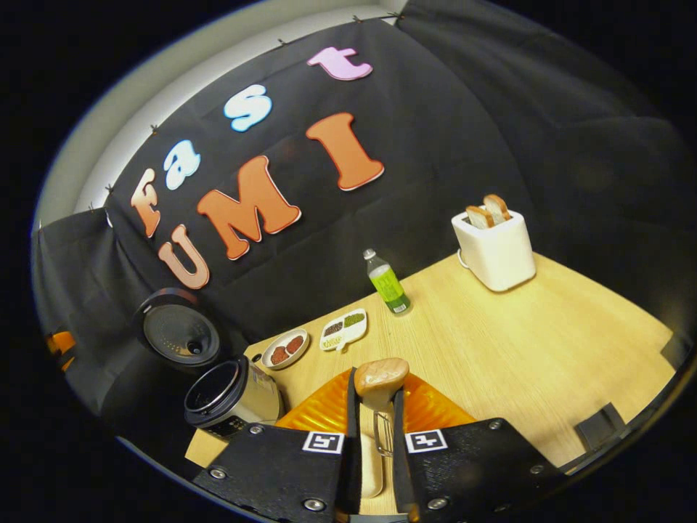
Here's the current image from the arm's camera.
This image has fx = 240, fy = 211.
* **the divided dish at (344,330) z distance from camera (cm):** 63.6
* **estimated depth of the table at (522,356) (cm):** 25.2
* **the small round dish at (286,349) vs the open rice cooker at (231,396) nearer camera:** open rice cooker
* **the wooden spoon at (380,374) z-depth (cm):** 10.9
* **the green bottle at (388,283) depth (cm):** 56.3
* **the point at (334,168)/the white toaster at (494,247) closer to camera:** white toaster at (494,247)
* **further back: the point at (382,310) or the point at (487,274):** point at (382,310)
* **distance camera to the point at (452,338) (cm):** 39.2
